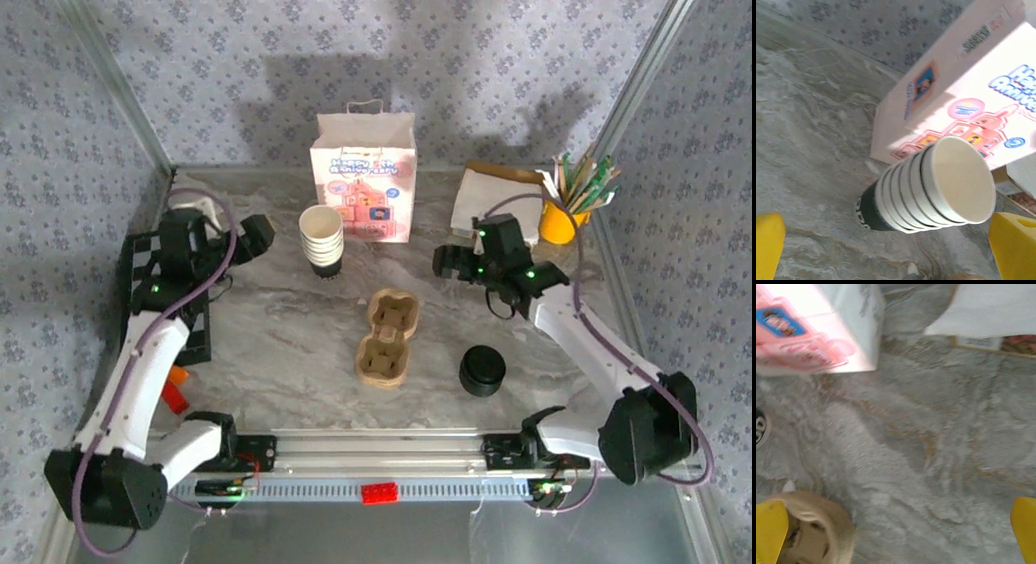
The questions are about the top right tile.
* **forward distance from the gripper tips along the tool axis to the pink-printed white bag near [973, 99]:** 20.3cm
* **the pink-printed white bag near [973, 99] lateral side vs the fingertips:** right
